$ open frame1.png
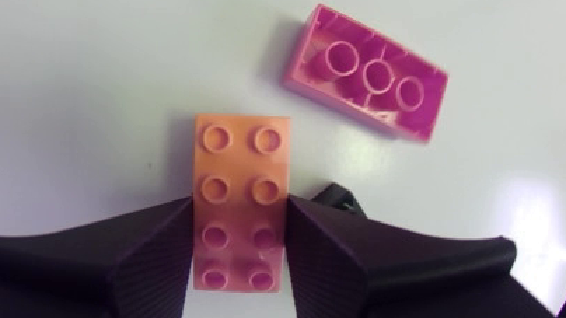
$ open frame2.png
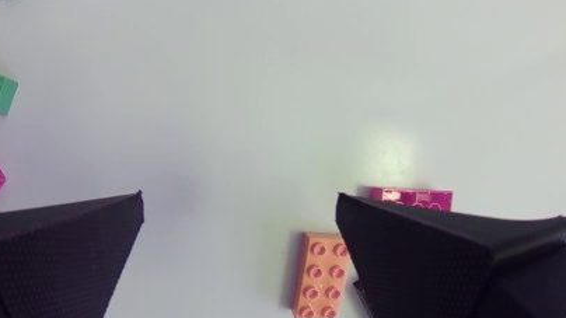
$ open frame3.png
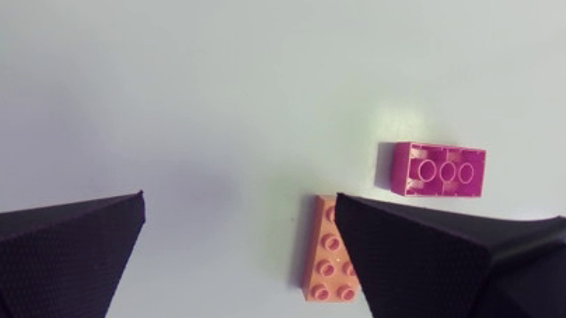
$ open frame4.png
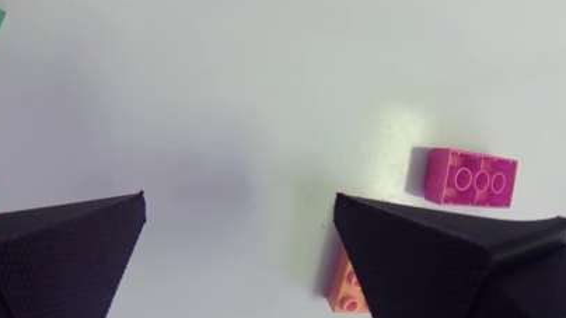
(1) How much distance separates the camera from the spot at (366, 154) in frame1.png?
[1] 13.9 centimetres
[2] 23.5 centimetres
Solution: 1
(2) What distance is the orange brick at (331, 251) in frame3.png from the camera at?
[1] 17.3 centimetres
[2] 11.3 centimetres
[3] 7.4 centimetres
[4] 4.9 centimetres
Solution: 1
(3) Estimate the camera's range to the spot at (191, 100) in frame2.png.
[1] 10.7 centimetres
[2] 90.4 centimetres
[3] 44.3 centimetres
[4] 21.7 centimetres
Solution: 4
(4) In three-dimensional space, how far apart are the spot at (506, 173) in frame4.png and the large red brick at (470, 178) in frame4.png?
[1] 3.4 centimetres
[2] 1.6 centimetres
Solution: 1
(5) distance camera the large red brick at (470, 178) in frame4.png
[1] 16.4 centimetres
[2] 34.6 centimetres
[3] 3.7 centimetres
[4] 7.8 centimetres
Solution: 1
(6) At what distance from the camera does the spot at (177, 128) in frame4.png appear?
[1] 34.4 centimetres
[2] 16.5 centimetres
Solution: 2
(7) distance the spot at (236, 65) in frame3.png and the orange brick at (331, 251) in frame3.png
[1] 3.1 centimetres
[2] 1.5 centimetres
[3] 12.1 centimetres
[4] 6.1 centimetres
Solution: 3
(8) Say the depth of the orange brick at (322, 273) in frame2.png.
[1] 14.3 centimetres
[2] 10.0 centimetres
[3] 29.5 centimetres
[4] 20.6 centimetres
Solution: 4
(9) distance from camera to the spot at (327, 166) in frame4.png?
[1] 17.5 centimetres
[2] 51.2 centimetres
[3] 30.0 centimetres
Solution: 1
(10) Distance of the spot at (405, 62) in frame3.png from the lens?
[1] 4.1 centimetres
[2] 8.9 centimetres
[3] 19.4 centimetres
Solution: 3
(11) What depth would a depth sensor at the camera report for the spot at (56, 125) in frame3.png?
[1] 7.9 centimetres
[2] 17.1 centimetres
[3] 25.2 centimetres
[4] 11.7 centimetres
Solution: 2
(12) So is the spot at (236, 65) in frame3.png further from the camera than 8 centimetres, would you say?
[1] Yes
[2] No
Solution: 1
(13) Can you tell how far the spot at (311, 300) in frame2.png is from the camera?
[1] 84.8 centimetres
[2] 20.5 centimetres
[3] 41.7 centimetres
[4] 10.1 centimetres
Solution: 2
